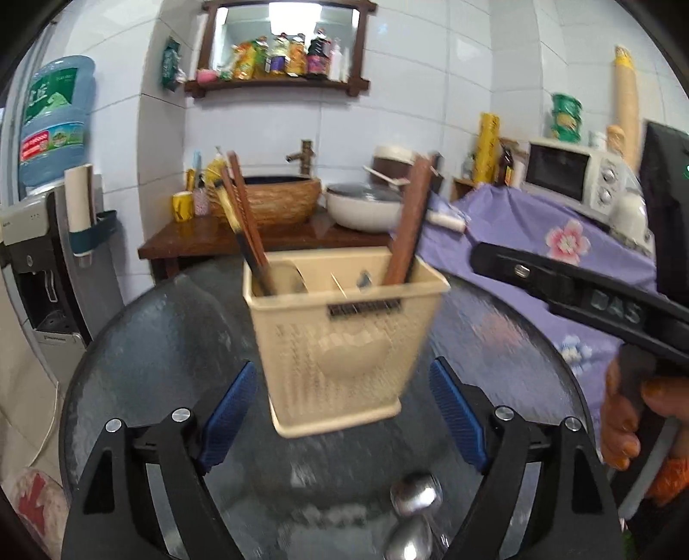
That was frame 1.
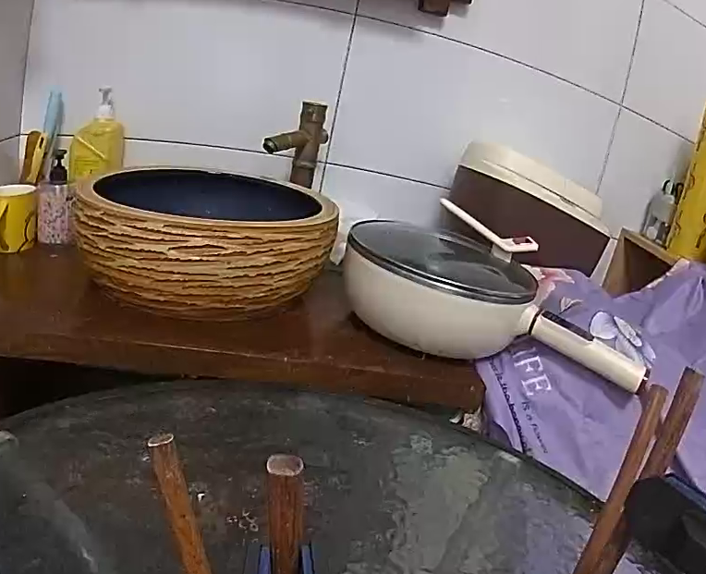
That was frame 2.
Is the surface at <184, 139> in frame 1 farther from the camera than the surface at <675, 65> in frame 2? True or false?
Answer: False.
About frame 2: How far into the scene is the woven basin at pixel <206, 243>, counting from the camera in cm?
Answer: 64.2
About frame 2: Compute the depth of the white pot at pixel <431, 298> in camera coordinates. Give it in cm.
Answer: 70.5
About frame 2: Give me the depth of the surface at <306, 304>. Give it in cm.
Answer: 84.0
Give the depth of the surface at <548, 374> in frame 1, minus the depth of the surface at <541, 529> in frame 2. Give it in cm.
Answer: -17.6
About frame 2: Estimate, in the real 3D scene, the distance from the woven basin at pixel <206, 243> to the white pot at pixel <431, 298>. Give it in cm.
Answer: 27.9
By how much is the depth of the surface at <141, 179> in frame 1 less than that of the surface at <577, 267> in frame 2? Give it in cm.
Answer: 37.2
